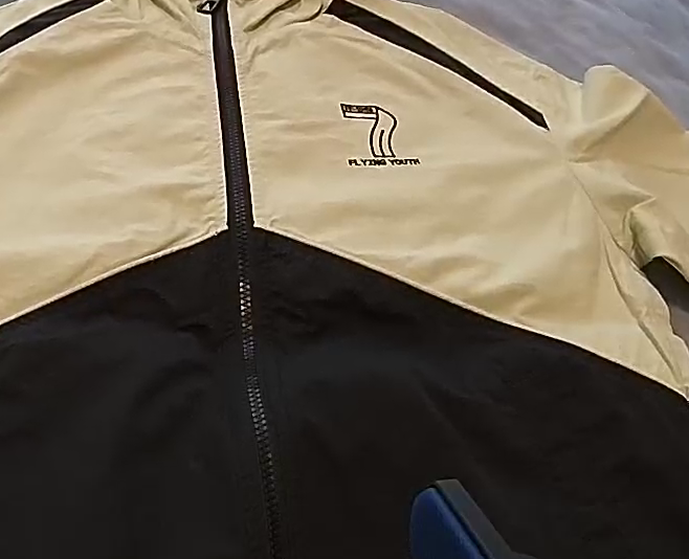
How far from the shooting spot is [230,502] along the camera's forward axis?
25.2 centimetres

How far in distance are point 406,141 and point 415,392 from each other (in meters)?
0.194

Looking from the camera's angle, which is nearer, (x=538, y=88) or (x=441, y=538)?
(x=441, y=538)

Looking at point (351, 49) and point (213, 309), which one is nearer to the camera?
point (213, 309)

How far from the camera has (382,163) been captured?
16.33 inches

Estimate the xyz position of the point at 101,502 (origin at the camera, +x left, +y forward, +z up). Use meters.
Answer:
(0.096, 0.238, -0.092)

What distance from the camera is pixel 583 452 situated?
0.308 metres

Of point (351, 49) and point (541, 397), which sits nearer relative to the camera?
point (541, 397)

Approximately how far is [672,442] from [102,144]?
0.381 meters

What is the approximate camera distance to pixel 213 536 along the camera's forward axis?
24.1cm

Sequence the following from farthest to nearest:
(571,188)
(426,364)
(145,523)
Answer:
(571,188) → (426,364) → (145,523)

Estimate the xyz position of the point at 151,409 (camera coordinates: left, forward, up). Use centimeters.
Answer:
(8.5, 27.2, -5.8)

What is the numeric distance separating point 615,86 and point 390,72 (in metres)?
0.200

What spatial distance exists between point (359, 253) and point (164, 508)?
0.180 m

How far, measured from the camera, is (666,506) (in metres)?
0.297

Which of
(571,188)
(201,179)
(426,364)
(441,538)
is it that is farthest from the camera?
(571,188)

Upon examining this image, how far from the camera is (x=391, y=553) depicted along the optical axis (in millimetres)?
256

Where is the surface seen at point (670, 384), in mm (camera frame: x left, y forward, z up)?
(-201, 348, -58)

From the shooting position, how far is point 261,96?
428 mm

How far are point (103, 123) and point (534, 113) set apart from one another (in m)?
0.320

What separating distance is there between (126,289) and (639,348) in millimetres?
301

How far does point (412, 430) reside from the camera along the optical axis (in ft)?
0.949

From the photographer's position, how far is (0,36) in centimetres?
41.2
